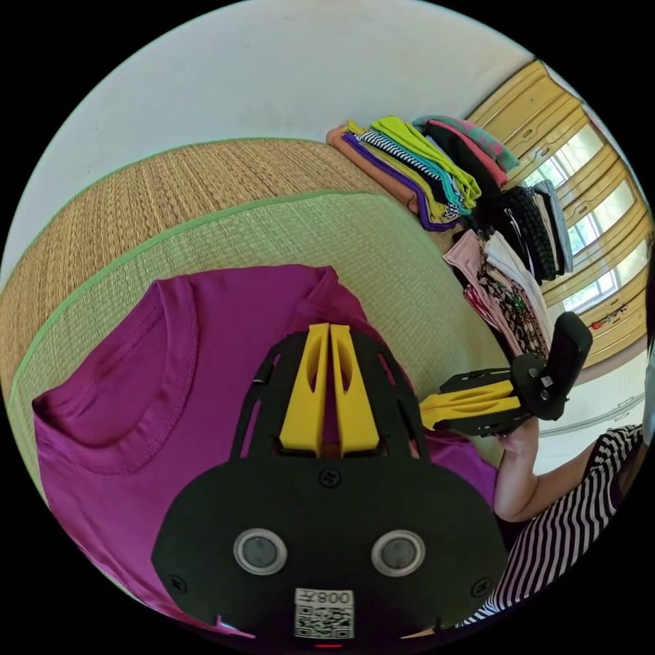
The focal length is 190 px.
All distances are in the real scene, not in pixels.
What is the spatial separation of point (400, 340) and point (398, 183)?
472 millimetres

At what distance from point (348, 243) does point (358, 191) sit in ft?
0.714

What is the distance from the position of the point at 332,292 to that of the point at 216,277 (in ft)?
0.425

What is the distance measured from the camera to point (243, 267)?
0.195 meters

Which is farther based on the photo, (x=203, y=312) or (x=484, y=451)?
(x=484, y=451)

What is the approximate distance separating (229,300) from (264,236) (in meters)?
0.112

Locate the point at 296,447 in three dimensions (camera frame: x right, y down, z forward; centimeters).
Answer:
(-1.2, 4.1, 6.2)

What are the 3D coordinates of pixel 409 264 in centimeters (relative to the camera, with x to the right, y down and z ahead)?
(15.4, -13.7, 34.9)

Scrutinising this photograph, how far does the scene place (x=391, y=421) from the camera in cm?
6.8

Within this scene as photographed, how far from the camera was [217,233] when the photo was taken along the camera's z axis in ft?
0.669

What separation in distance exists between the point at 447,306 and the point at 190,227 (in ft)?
1.535

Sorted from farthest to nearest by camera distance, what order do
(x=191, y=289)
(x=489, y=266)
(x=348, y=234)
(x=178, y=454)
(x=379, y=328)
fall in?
(x=489, y=266), (x=348, y=234), (x=379, y=328), (x=191, y=289), (x=178, y=454)

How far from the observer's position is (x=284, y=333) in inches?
7.68

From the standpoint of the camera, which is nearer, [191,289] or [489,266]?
[191,289]

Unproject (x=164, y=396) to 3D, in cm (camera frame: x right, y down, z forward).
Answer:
(-14.7, 5.5, 12.7)

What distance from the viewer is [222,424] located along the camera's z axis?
0.144 meters

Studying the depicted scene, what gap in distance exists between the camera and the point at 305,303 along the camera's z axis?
0.208 meters

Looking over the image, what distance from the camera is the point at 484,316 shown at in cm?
42.3

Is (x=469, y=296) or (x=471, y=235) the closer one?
(x=469, y=296)

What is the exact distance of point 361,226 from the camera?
0.329m

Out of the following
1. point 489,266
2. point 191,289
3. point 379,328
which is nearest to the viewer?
point 191,289

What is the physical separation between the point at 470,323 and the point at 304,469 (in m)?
0.481

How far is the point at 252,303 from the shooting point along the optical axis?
0.622 feet
